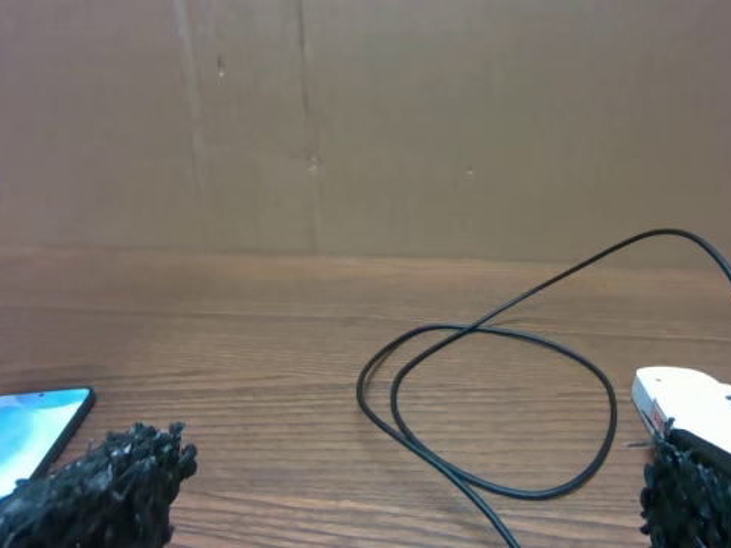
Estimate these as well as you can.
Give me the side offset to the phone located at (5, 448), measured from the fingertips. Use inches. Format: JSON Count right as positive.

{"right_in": -10.8}

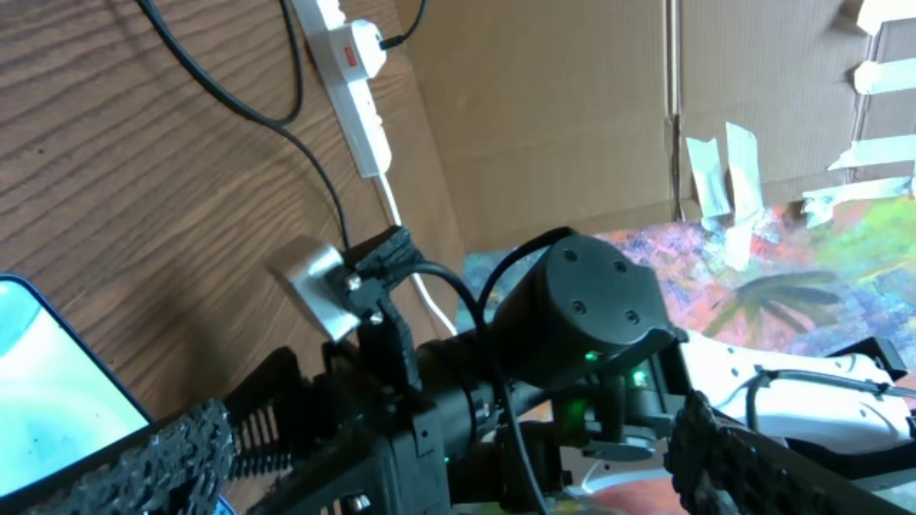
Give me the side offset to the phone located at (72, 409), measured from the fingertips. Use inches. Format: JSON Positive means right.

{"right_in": -5.9}

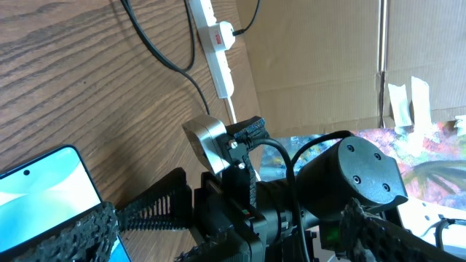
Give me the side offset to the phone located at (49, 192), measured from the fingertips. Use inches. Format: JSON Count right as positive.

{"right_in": -5.0}

